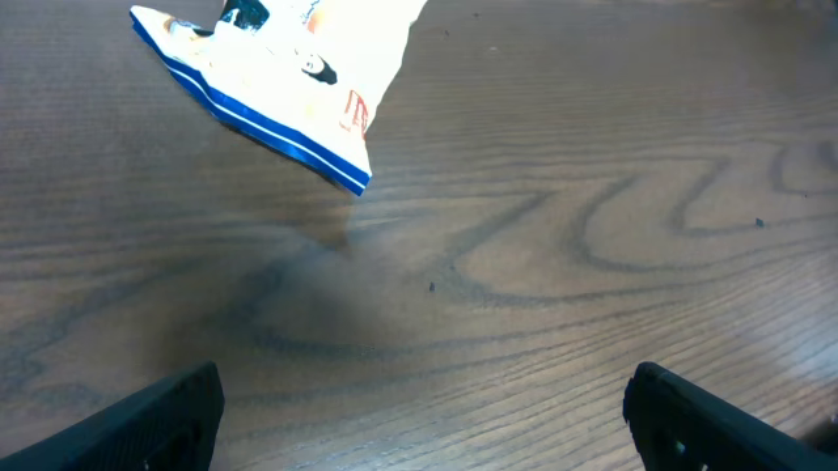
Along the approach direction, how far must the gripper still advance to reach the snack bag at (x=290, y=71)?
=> I'd say 0.131 metres.
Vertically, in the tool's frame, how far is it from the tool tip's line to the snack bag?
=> It's 0.055 metres up.
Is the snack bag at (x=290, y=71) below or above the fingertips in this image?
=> The snack bag at (x=290, y=71) appears above the fingertips in the image.
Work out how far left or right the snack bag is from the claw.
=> Roughly 0.058 metres left for the snack bag.
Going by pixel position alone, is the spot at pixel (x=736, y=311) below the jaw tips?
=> No.
